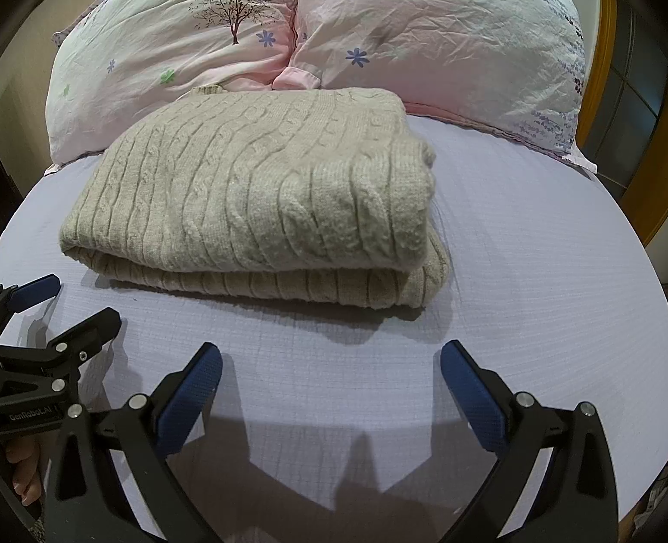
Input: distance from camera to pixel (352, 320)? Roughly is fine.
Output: Looks like 5 inches.
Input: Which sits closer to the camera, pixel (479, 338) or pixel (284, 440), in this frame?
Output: That's pixel (284, 440).
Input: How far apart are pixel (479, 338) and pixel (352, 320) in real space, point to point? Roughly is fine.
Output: Roughly 3 inches in a straight line.
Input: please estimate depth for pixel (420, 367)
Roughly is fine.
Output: 4 inches or so.
